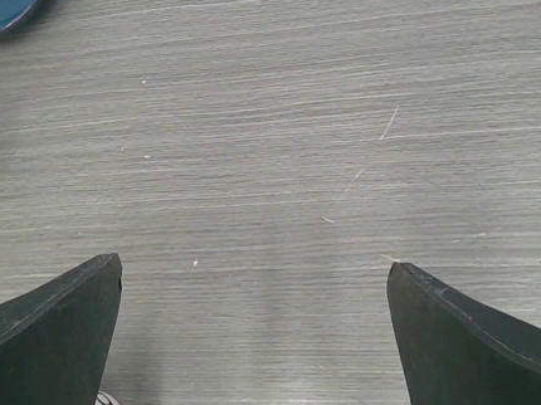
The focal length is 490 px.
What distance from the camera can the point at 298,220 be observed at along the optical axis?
338 millimetres

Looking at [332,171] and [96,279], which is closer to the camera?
[96,279]

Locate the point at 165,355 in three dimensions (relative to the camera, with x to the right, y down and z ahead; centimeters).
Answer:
(-7.0, 10.2, 32.5)

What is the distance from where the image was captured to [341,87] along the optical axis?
36.1cm

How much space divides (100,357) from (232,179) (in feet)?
0.760

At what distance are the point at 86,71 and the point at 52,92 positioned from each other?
0.108 ft

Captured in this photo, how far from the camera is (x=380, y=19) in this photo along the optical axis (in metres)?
0.372

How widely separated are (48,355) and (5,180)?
13.07 inches

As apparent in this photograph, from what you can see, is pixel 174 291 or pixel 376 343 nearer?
pixel 376 343

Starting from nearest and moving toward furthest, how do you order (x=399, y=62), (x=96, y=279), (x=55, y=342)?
(x=55, y=342) < (x=96, y=279) < (x=399, y=62)

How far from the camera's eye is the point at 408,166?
1.105 feet

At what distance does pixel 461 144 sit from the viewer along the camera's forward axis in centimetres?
33.6

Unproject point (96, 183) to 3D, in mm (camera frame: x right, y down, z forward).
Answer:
(-132, -15, 370)

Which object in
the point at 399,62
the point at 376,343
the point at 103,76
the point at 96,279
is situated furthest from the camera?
the point at 103,76

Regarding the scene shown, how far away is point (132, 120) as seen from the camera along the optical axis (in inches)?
14.97

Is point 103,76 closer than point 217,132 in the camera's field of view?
No

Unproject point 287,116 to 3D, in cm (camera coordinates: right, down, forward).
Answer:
(1.2, -6.3, 36.1)

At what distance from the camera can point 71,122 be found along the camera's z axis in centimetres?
38.9

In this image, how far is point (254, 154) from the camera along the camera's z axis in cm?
35.7

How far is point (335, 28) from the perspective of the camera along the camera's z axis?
376 mm

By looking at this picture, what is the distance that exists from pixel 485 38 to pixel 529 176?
10.7 centimetres

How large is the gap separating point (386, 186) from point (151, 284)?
0.575ft

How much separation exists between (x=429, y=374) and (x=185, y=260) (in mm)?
248
